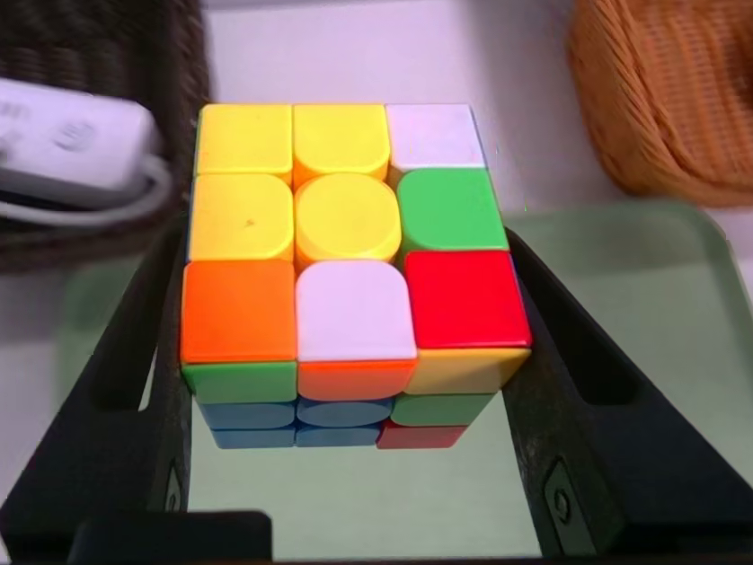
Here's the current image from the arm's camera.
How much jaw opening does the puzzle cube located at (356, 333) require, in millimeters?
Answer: 59mm
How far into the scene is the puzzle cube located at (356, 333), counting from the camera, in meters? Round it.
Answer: 0.10m
